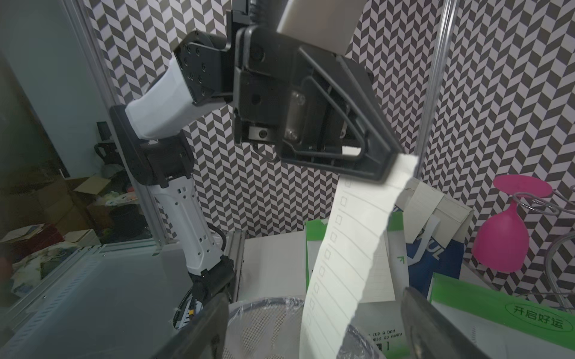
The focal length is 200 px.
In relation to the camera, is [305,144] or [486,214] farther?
[486,214]

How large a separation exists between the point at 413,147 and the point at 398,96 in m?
0.20

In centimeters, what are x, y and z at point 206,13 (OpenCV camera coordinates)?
(-23.7, -41.5, 51.8)

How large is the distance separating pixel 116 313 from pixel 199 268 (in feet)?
1.00

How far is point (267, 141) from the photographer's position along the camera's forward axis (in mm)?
151

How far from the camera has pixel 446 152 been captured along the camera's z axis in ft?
2.28

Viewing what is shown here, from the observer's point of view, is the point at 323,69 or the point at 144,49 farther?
the point at 144,49

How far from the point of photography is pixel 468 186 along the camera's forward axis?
24.64 inches

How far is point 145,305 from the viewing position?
537 mm

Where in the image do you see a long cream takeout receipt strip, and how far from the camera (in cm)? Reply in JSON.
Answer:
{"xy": [348, 248], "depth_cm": 10.3}

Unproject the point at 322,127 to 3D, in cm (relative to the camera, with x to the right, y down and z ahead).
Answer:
(1.6, -3.5, 12.9)

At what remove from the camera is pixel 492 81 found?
53.5 centimetres

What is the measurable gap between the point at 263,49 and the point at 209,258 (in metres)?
0.44

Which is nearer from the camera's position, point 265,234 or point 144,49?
point 144,49

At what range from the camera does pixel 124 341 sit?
46.2 centimetres

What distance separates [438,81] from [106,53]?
3.223 feet

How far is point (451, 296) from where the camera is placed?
0.811 feet

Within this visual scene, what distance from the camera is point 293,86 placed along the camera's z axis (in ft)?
0.39
